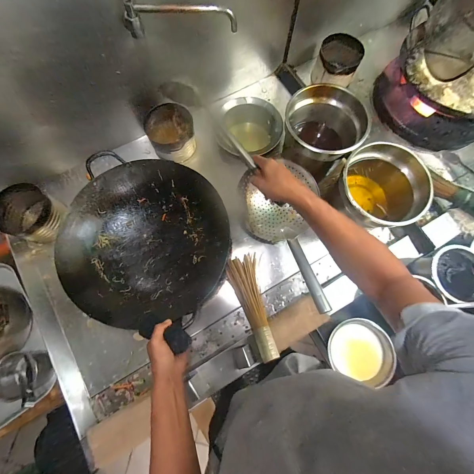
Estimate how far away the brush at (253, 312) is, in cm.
69.0
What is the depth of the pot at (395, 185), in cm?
68.9
